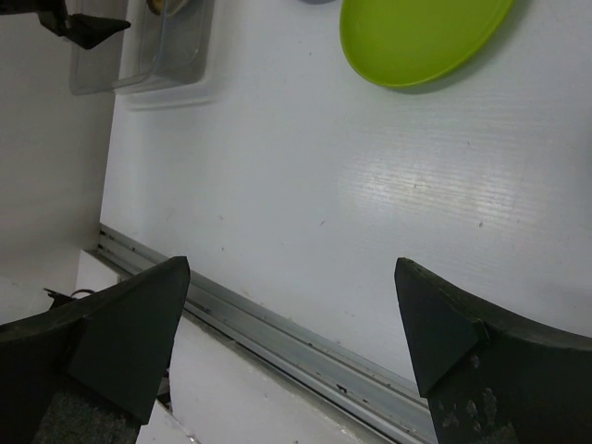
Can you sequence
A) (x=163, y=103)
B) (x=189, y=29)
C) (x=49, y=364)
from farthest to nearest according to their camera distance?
(x=163, y=103) > (x=189, y=29) > (x=49, y=364)

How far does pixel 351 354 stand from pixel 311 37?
12.68 inches

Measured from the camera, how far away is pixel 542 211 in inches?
9.46

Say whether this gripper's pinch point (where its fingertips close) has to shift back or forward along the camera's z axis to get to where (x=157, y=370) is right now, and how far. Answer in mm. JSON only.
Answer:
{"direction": "back", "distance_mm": 30}

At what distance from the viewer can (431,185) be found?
0.952ft

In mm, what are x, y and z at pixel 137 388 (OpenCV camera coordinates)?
(-49, 49, 105)

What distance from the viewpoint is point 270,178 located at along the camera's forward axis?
1.346 ft

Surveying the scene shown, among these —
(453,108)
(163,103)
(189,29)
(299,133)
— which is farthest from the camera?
(163,103)

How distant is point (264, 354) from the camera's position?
16.24 inches

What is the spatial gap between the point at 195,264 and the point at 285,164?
204 mm

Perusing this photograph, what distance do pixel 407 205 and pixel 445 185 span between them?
0.114 feet

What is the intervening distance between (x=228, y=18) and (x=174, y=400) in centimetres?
53.3

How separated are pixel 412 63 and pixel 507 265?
0.178m

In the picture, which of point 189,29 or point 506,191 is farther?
point 189,29

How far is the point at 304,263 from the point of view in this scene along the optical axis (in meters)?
0.373

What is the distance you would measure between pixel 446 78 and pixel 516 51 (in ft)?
0.164

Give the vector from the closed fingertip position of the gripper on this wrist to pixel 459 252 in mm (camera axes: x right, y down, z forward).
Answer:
(123, 6, 125)

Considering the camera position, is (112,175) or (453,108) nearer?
(453,108)

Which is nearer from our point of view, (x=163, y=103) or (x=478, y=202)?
(x=478, y=202)

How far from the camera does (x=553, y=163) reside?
0.779 ft

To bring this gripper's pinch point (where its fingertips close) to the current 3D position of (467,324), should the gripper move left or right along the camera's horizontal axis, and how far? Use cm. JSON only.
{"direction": "right", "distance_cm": 4.3}

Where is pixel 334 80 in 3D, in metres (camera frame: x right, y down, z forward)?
(0.030, -0.137, 0.358)

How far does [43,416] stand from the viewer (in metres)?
0.069

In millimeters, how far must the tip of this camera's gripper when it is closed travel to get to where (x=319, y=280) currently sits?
216

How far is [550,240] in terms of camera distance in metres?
0.237

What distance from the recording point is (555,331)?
0.249 feet

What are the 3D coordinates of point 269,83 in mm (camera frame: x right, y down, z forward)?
(-40, -157, 419)
